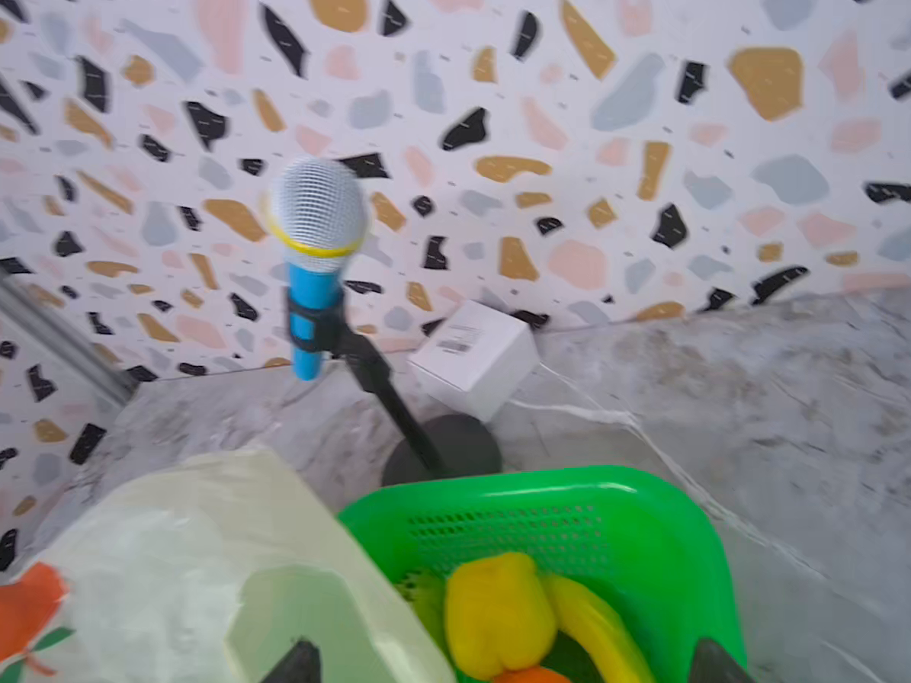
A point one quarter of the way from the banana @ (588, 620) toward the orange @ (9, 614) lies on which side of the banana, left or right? left
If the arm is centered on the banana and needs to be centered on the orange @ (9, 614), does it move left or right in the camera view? left
